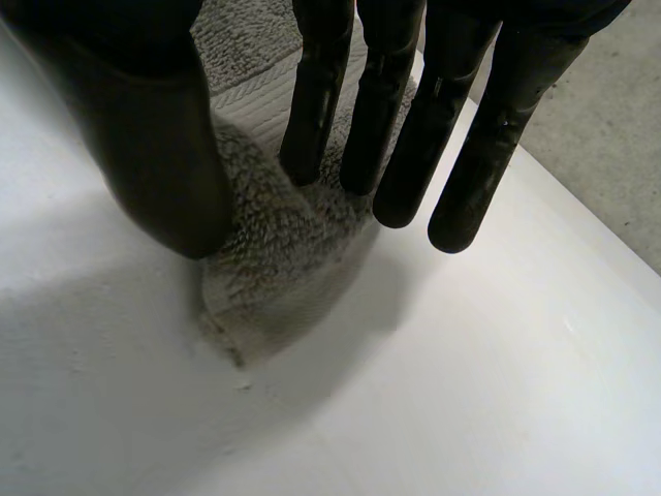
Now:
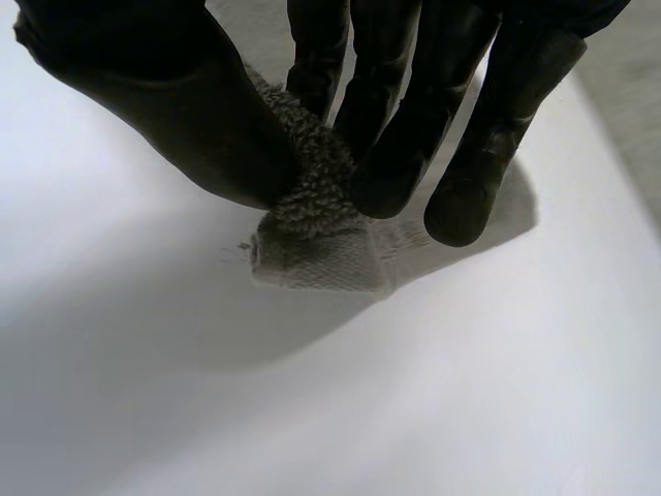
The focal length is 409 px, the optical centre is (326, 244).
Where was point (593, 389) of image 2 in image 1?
out of view
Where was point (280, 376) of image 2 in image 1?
out of view
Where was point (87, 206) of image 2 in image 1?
out of view
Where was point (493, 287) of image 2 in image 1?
[544, 354]
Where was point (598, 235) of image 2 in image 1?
[595, 257]
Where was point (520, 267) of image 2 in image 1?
[555, 313]
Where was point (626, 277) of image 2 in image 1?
[645, 301]
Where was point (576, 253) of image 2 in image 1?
[592, 282]
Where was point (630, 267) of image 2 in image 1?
[639, 288]
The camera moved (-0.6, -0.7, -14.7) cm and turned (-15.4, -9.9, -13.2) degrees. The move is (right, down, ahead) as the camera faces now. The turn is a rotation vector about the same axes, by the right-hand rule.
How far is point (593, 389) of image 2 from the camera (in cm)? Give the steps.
Match in image 1: out of view, so can't triangulate
Depth by eye ≈ 37.1 cm
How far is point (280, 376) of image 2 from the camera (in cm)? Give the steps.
Match in image 1: out of view, so can't triangulate
Depth by eye ≈ 23.9 cm
